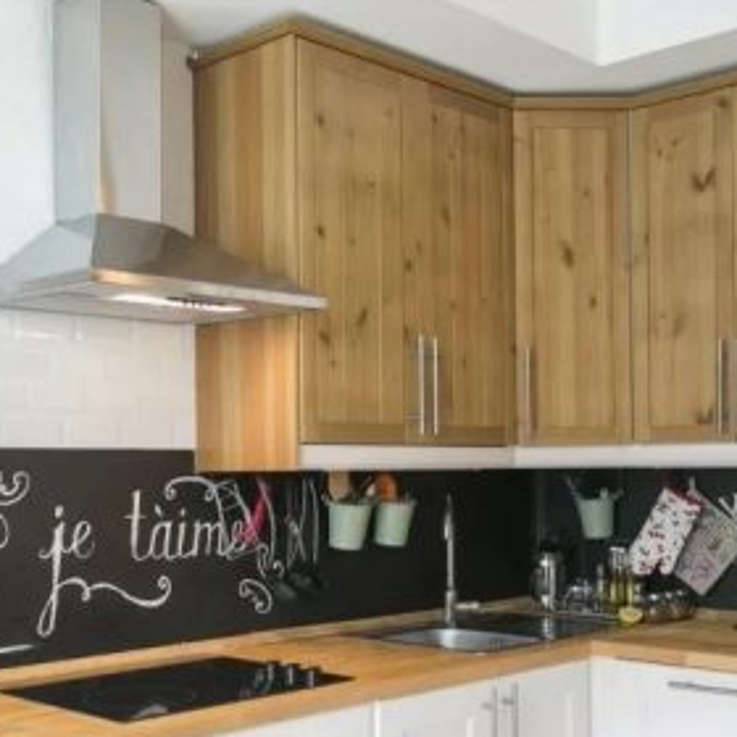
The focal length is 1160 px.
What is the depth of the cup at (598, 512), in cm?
360.4
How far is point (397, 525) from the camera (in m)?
3.18
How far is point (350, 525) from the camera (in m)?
3.08
